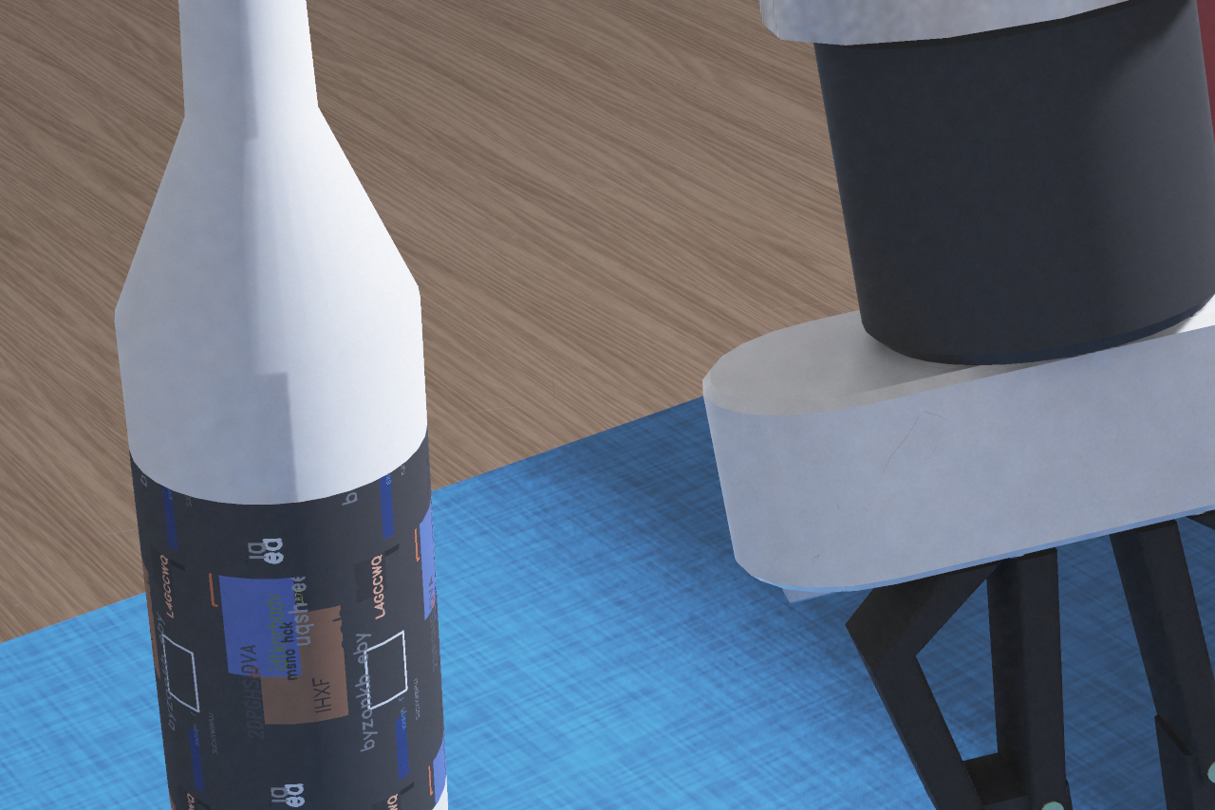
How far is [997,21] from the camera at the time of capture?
0.43 meters

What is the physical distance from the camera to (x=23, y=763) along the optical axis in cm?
80.1

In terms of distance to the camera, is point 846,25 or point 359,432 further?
point 359,432

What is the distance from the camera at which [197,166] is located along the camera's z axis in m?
0.62

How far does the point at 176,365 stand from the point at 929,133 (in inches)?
9.56

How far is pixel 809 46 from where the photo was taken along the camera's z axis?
126.54 inches

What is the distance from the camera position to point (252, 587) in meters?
0.65

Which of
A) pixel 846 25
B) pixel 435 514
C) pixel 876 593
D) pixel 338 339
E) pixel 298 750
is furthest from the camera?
pixel 435 514

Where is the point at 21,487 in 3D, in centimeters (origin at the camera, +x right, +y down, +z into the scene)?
(-51.0, 7.1, 228.0)

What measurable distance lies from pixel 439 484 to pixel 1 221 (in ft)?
2.50

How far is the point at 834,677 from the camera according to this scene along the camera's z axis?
83.5cm

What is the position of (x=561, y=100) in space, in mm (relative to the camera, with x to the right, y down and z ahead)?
(-54, -357, 3070)

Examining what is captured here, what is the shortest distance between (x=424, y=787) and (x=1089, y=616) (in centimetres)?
26.5

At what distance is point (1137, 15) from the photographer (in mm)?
439

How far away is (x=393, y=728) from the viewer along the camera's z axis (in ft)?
2.24

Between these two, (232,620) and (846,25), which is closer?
(846,25)

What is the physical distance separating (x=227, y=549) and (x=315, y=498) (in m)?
0.03

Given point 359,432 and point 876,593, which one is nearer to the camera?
point 876,593

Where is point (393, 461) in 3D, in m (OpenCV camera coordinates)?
(-0.053, 0.014, 0.651)

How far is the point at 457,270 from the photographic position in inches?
104.65

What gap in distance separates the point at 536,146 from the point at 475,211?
0.623 ft

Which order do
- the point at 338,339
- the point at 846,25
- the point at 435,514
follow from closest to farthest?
the point at 846,25
the point at 338,339
the point at 435,514

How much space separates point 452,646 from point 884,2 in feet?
1.50
